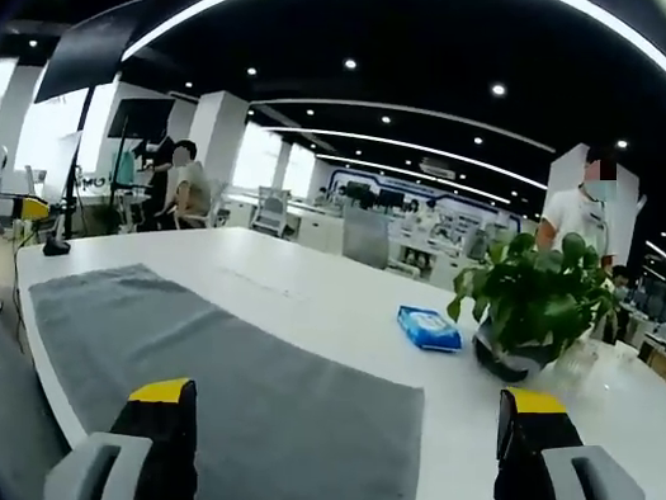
[request] Is the point at (x=466, y=371) farther from the camera than the point at (x=300, y=461), or is it the other way around?
[reply] The point at (x=466, y=371).
[request] camera to the point at (x=369, y=420) distance pls
Give it in inches.
[reply] 11.1 inches.
[request] How much more distant from the viewpoint is the point at (x=372, y=90) than the point at (x=143, y=321) (inches)?
[reply] 116.3 inches.
